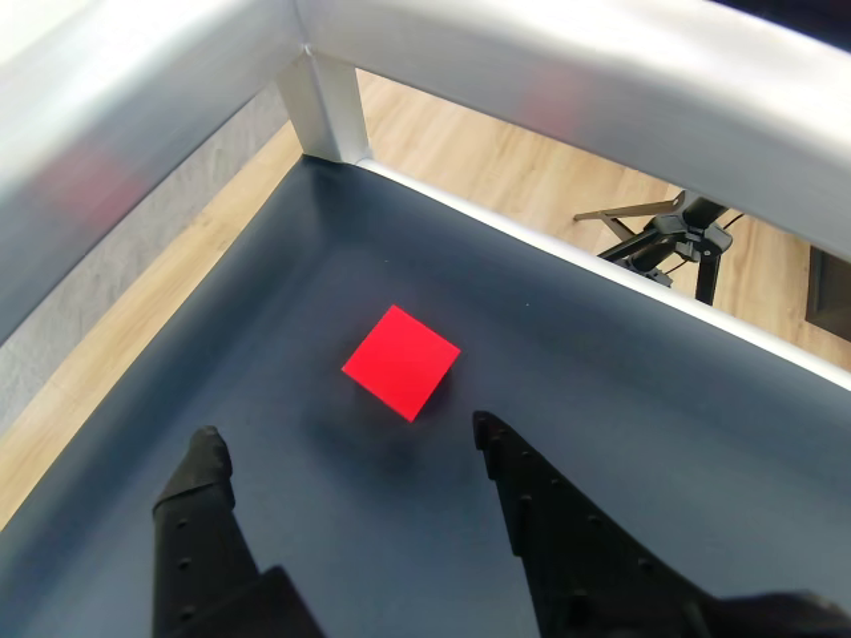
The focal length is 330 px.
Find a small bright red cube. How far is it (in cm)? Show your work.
Location: (403, 358)
Edge pixels: (367, 337), (435, 386)
Apparent size = sqrt((435 - 367)^2 + (386 - 337)^2) = 84 px
Actual size ≈ 2.9 cm
Depth = focal length * actual size / apparent size = 330 * 2.9 / 84 = 11.4 cm
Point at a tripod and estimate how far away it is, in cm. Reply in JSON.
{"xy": [684, 229], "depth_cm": 40.8}
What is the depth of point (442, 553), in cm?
11.7
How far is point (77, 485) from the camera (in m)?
0.12
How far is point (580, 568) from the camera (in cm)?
6.3
